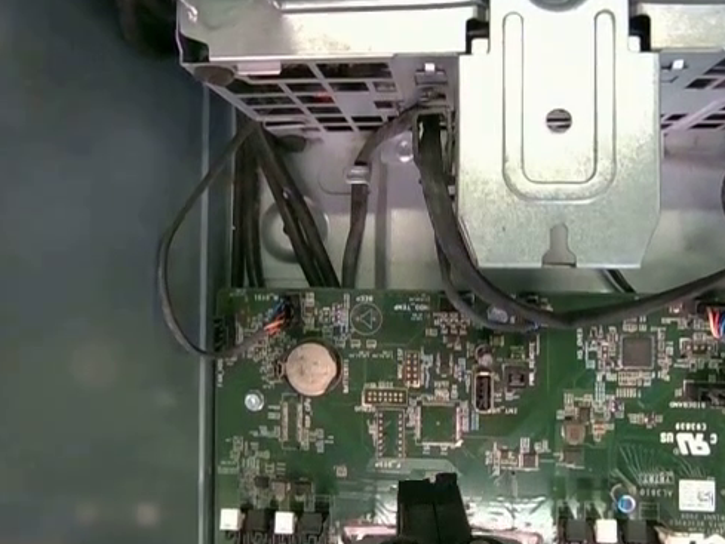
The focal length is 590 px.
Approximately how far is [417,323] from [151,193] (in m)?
0.105

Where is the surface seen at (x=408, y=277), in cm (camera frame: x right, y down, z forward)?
(1.9, 0.2, 24.0)

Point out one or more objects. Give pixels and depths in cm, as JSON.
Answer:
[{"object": "silver drive cage", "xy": [558, 120], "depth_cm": 13.9}]

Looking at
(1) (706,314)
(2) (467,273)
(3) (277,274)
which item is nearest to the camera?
(2) (467,273)

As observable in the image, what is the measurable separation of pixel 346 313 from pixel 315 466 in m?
0.061

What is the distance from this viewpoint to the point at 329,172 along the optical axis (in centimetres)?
24.8

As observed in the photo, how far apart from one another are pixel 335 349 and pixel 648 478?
12.7 cm

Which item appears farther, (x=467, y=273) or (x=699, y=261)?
(x=699, y=261)

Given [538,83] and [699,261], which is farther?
[699,261]

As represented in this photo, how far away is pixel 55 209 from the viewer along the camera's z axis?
0.487ft

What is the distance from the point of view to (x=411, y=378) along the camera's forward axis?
0.226 metres

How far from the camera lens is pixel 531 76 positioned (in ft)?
0.459

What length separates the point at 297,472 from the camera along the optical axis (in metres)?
0.233

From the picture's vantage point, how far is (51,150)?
0.479 feet

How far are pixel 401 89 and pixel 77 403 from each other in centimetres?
12.5

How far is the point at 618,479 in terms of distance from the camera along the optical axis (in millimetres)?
215

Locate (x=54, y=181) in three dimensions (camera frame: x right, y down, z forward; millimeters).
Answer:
(-76, -22, 148)

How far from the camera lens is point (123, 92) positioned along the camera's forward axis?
0.176 m
